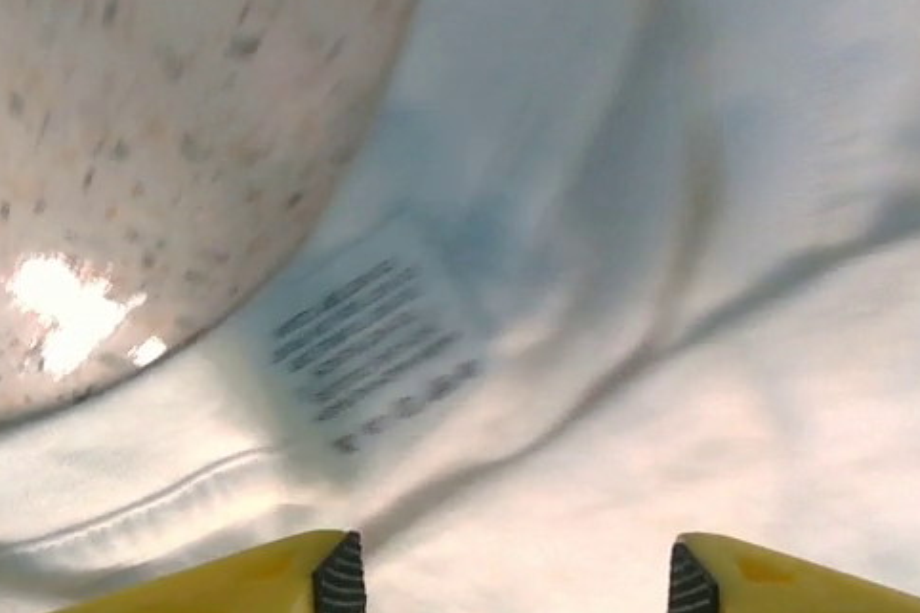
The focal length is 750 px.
tip-to-printed care label seen at column 369, row 340 offset:
Left: 0.022 metres, up: 0.014 metres, forward: 0.032 metres
